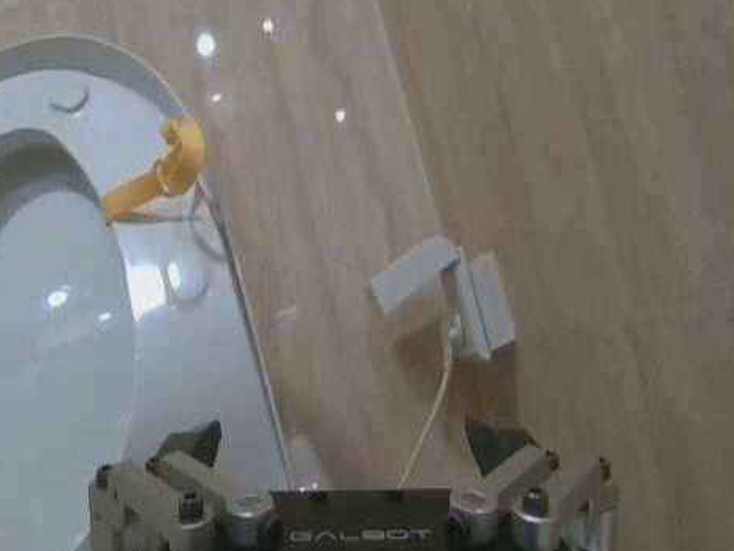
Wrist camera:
Q: Determine the distance from the spot at (67, 241) to the raised lid at (171, 303). Report lengths in m. Tell me briefly.
A: Roughly 0.177m in a straight line.
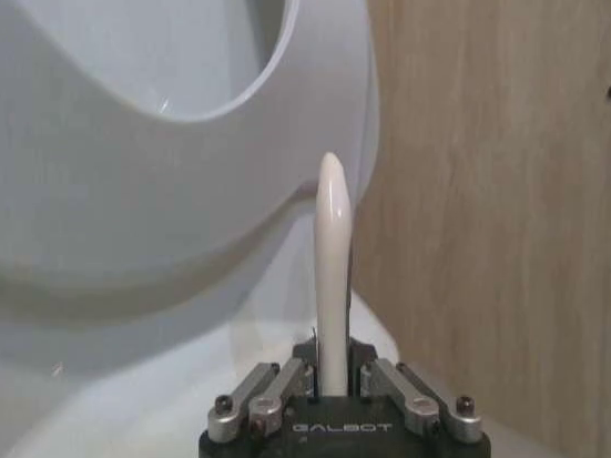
Q: Determine the distance from the spot at (122, 404) to the toilet brush at (332, 293). Report lengths in m. Tell me briefly.
A: Roughly 0.124m in a straight line.
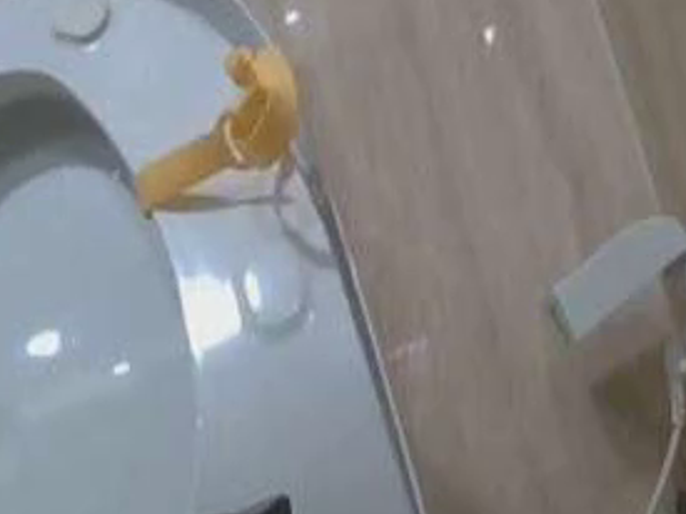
Q: Determine the distance from the spot at (672, 290) to the spot at (674, 91). Report lengths in m. Tell me briefly.
A: Roughly 0.128m in a straight line.
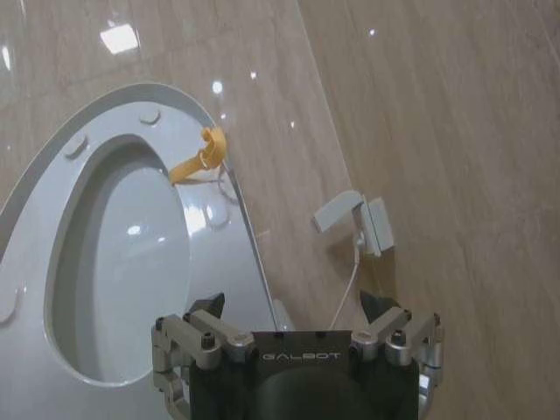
Q: Determine the distance from the raised lid at (132, 262) to the spot at (190, 161). Report lengths in m. Tell me briefly.
A: Roughly 0.172m in a straight line.
